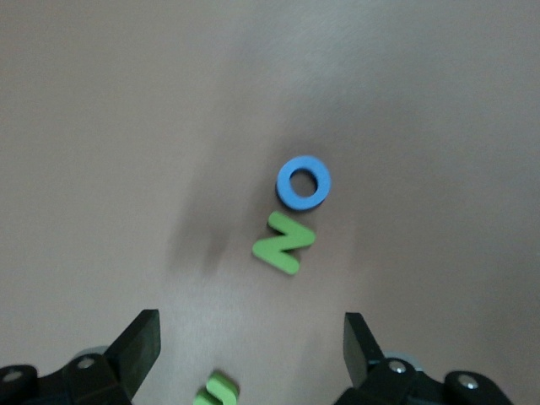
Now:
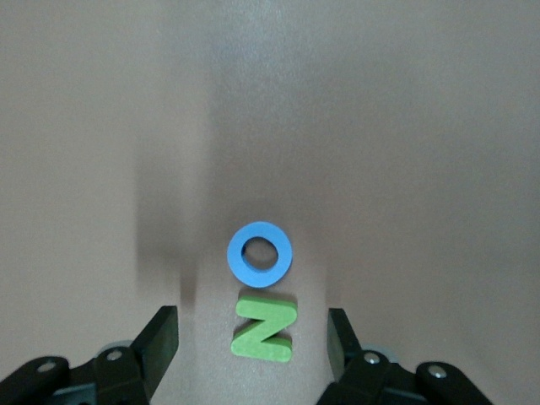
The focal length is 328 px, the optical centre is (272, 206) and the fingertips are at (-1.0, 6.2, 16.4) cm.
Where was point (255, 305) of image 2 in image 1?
[284, 220]
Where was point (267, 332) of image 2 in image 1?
[286, 244]
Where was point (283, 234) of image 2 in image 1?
[328, 173]
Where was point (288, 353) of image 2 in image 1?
[296, 266]
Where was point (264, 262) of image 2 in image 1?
[303, 192]
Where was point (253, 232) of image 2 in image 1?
[303, 164]
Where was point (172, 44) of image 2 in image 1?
out of view
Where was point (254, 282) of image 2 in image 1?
[290, 202]
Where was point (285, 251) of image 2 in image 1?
[324, 187]
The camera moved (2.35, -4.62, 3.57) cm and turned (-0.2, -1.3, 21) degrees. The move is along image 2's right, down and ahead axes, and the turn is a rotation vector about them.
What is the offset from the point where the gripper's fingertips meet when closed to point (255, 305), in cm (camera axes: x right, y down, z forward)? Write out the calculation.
Match in image 1: (284, 220)
Lens distortion: small
With the camera's turn undone = (284, 220) rotated by (0.2, 1.3, -21) degrees = (295, 212)
Disparity in y = 212 − 305 = -93 px
Pixels from centre = 212 − 206 = 6 px
Depth = (focal length × move down − pixels from centre × move ahead) / disparity = (328 × (-4.62) − 6 × 3.57) / (-93) = (-1515.36 − 21.42) / (-93) = -1536.78 / (-93) = 16.5 cm
Right of the camera = (x − centre x) × depth / focal length = (255 − 272) × 16.5 / 328 = -0.9 cm
Down from the camera = (y − centre y) × depth / focal length = (305 − 206) × 16.5 / 328 = 5.0 cm
Offset = (right, down, depth) − fingertips = (-0.9, 5.0, 16.5) − (-1.0, 6.2, 16.4) = (0.1, -1.2, 0.1) cm
Between the fingers? maybe
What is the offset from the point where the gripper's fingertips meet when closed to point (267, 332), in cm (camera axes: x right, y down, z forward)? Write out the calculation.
Match in image 1: (286, 244)
Lens distortion: small
With the camera's turn undone = (286, 244) rotated by (0.2, 1.3, -21) degrees = (306, 234)
Disparity in y = 234 − 332 = -98 px
Pixels from centre = 234 − 206 = 28 px
Depth = (focal length × move down − pixels from centre × move ahead) / disparity = (328 × (-4.62) − 28 × 3.57) / (-98) = (-1515.36 − 99.96) / (-98) = -1615.32 / (-98) = 16.5 cm
Right of the camera = (x − centre x) × depth / focal length = (267 − 272) × 16.5 / 328 = -0.3 cm
Down from the camera = (y − centre y) × depth / focal length = (332 − 206) × 16.5 / 328 = 6.3 cm
Offset = (right, down, depth) − fingertips = (-0.3, 6.3, 16.5) − (-1.0, 6.2, 16.4) = (0.7, 0.1, 0.1) cm
Between the fingers? yes
